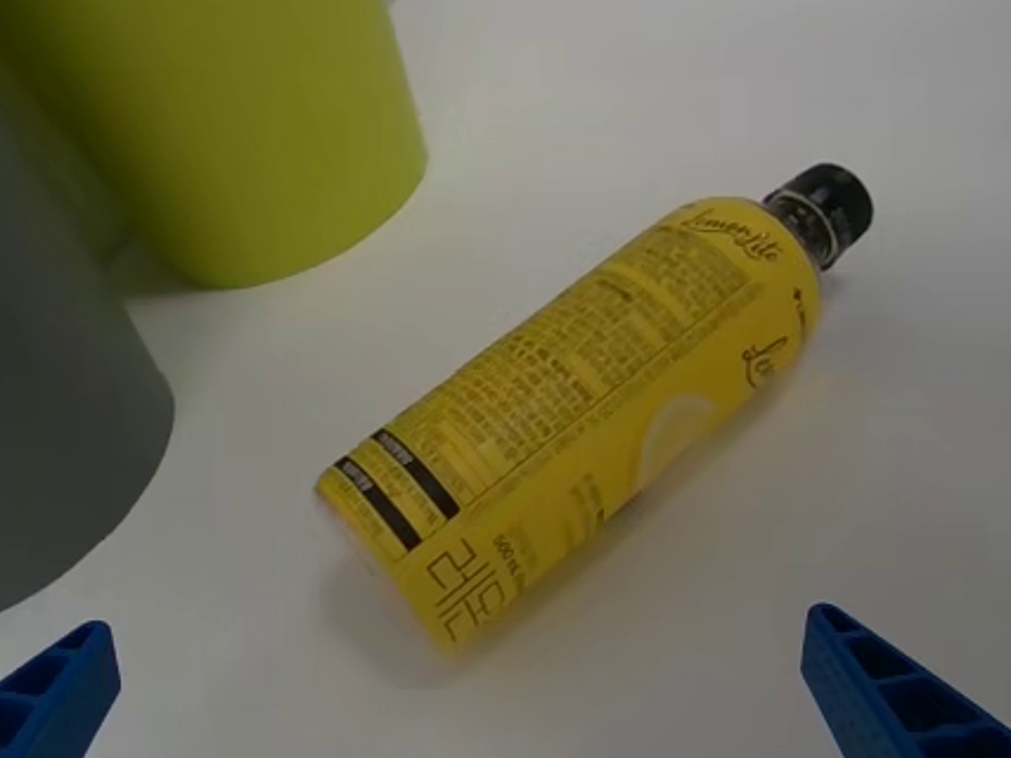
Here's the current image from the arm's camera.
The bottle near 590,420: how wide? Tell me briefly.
About 61 mm, judging by the image.

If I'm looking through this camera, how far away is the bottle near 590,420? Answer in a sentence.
Its depth is about 260 mm.

